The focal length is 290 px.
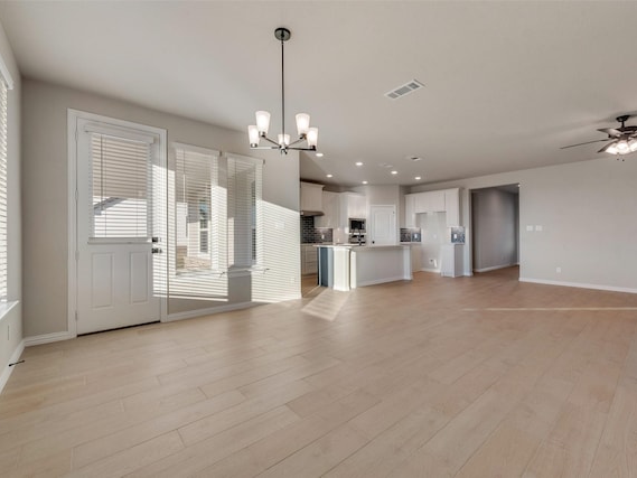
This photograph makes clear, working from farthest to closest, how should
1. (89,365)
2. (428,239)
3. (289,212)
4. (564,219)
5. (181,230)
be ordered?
(428,239) → (564,219) → (289,212) → (181,230) → (89,365)

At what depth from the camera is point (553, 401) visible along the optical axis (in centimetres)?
199

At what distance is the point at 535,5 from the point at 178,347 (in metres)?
4.20

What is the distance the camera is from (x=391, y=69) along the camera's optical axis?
2867 mm

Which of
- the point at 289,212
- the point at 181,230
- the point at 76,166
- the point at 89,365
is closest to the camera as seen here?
the point at 89,365

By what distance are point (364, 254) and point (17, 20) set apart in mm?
5804

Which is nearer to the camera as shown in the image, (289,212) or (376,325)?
(376,325)

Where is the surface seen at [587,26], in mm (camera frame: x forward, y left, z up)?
(2250, -2096, 1660)

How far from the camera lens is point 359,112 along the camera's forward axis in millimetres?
3879

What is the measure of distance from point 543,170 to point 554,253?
6.44 feet

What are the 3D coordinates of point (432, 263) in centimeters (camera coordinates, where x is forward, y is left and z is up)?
(920, -362, -78)

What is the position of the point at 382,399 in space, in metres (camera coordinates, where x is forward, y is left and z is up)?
(2.04, -0.45, -1.12)

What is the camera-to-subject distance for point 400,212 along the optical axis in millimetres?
9334

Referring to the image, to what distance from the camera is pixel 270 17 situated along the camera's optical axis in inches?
85.5

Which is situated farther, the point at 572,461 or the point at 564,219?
the point at 564,219

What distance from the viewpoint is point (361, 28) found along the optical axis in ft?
7.50

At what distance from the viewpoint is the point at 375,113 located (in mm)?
3914

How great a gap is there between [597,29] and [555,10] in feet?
1.72

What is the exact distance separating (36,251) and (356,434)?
368 centimetres

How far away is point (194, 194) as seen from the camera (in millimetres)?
4162

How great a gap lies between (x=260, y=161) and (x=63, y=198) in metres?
2.55

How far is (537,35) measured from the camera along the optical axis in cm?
235

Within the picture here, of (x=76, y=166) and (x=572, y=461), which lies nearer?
(x=572, y=461)
